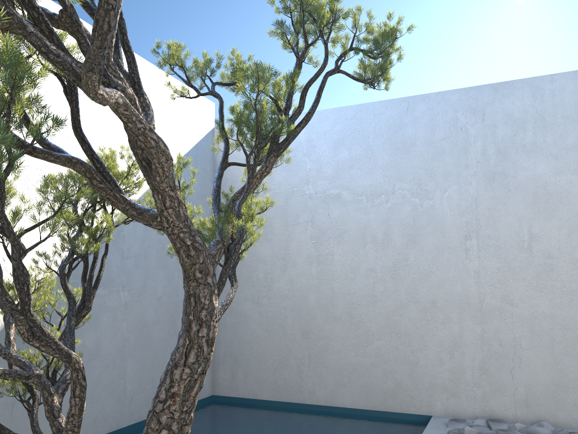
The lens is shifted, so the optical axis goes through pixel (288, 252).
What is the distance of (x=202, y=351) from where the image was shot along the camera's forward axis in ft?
5.59

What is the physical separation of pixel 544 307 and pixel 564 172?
1.07 meters

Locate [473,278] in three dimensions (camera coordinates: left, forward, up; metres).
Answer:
(-1.52, 4.11, -0.21)

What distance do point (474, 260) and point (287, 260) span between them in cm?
169

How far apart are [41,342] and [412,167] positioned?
3468 mm

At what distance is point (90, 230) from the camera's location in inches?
96.9

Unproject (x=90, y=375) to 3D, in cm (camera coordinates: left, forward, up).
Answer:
(142, 357, -87)

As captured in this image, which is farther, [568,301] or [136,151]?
[568,301]

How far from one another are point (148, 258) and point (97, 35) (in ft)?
10.8

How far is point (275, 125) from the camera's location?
6.55 feet

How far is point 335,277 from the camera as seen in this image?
4.58 m

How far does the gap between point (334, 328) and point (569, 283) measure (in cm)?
193

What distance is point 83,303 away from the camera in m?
2.35

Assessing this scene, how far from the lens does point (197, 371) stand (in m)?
1.68

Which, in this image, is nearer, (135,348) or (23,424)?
(23,424)

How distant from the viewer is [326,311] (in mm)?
4597

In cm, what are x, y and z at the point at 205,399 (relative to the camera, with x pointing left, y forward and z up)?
(82, 490, -144)

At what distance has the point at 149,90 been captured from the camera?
14.0ft

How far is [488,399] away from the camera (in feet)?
13.1

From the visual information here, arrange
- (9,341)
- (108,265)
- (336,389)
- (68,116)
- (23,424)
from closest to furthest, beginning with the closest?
(9,341)
(23,424)
(68,116)
(108,265)
(336,389)

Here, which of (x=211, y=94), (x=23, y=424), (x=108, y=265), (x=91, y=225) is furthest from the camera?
(x=108, y=265)

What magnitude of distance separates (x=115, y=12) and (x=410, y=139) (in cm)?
373

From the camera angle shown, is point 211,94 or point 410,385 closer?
point 211,94
